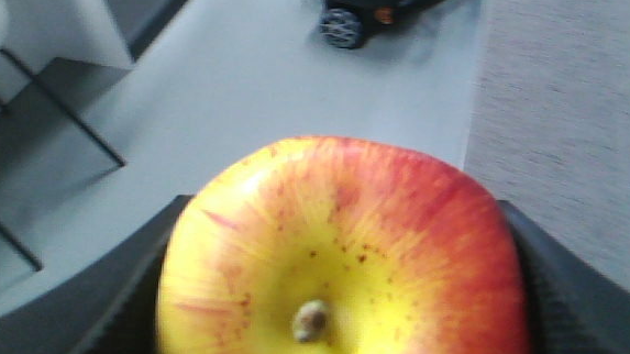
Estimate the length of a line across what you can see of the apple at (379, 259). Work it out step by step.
Physical span ≈ 5.9 cm
Opposite edges: (165, 259), (517, 259)
Span in the image = 517 - 165 = 352 px
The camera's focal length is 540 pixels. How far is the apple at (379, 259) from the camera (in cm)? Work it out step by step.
Distance from the camera = focal length * physical span / span in the image = 540 * 5.9 / 352 = 9.1 cm
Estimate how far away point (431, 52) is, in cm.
190.1
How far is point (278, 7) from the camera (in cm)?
215.0
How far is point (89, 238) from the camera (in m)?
1.428
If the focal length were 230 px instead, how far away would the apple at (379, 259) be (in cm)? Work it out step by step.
Distance from the camera = focal length * physical span / span in the image = 230 * 5.9 / 352 = 3.9 cm
